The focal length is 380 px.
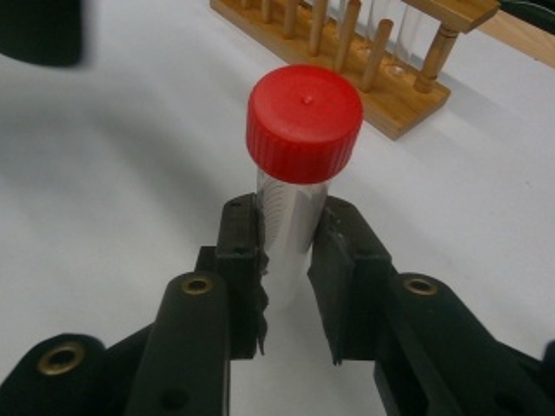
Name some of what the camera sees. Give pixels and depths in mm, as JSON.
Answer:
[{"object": "red-capped tube", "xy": [297, 163], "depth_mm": 59}]

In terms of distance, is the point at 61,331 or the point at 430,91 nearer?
the point at 61,331

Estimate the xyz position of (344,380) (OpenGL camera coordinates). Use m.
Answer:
(0.034, -0.090, -0.198)

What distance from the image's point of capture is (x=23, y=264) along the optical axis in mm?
215

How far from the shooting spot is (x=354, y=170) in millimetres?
278

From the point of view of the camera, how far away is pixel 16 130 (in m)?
0.272

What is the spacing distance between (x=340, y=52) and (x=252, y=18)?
105 mm

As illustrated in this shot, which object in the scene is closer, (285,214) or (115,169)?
(285,214)

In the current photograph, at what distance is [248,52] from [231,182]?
0.151 meters

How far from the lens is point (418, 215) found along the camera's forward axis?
0.261 meters

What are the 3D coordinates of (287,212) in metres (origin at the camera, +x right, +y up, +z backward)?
(0.002, -0.001, -0.079)

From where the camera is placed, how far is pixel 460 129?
311 millimetres

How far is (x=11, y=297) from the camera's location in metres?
0.204

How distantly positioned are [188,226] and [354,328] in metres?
0.177

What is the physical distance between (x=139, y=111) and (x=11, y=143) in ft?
0.318

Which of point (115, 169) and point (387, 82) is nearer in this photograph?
point (115, 169)

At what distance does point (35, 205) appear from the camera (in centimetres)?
23.8

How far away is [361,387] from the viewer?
0.646 feet
